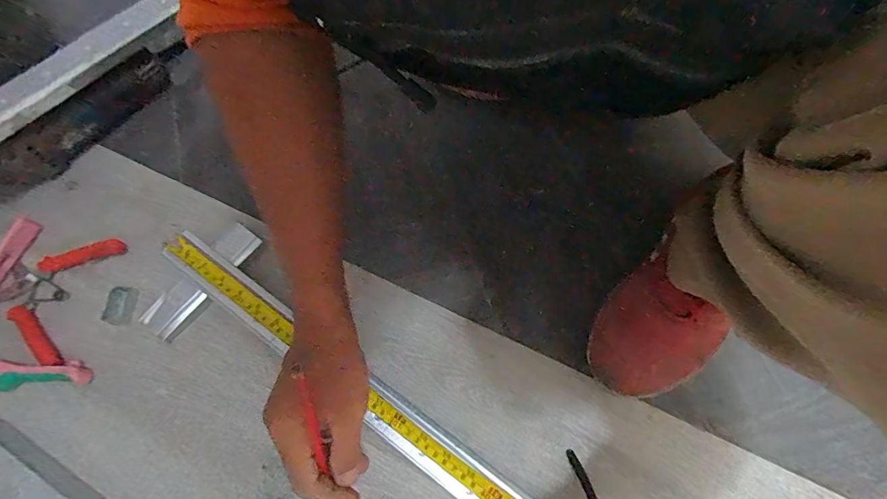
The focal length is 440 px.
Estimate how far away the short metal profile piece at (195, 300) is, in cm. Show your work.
Opposite edges: (252, 231), (153, 332)
Actual size ≈ 15.5 cm
Apparent size = √((252 − 153)² + (332 − 231)²) = 141 px
Depth = focal length × actual size ÷ apparent size = 440 × 15.5 ÷ 141 = 48.4 cm
